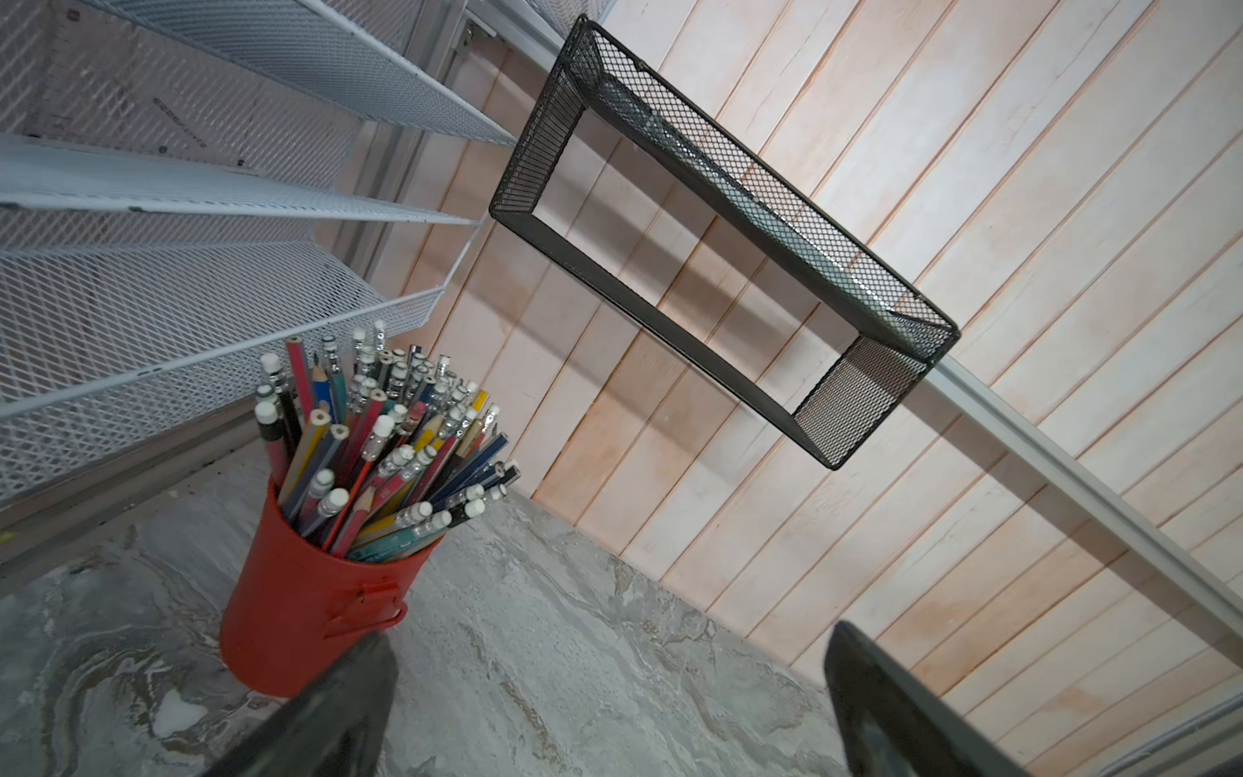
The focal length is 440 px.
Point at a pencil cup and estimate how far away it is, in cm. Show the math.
Location: (308, 600)
Edges: (239, 578), (376, 629)
Size in the image = sqrt((376 - 239)^2 + (629 - 578)^2) = 146 px
Real size ≈ 7.4 cm
Depth = focal length * real size / size in the image = 440 * 7.4 / 146 = 22.3 cm
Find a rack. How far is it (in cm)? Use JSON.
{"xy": [602, 79], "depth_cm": 29.2}
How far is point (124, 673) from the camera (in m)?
0.218
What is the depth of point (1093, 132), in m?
0.393
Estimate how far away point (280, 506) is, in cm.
20.8
